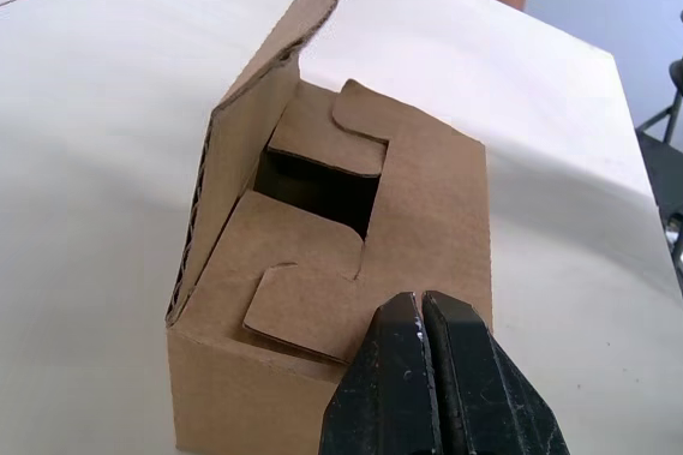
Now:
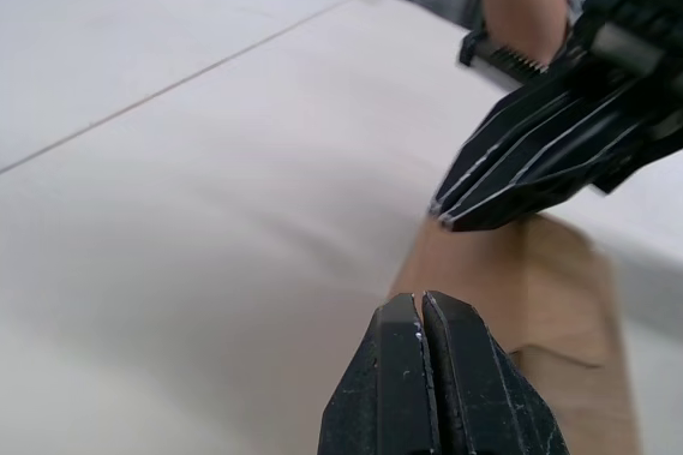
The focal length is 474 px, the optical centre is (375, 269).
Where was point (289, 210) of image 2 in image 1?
[171, 140]
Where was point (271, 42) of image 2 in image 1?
out of view
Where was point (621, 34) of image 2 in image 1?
out of view
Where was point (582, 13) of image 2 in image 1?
out of view
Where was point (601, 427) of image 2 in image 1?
hidden
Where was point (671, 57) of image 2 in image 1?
out of view
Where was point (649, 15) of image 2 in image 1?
out of view
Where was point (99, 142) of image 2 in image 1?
out of view
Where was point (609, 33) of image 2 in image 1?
out of view
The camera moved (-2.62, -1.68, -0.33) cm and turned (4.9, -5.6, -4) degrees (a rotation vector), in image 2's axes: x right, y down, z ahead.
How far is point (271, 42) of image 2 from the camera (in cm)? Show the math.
Same point in image 1: out of view, so can't triangulate
Depth: about 36.8 cm
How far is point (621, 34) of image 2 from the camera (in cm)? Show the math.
Same point in image 1: out of view, so can't triangulate
Depth: about 12.3 cm
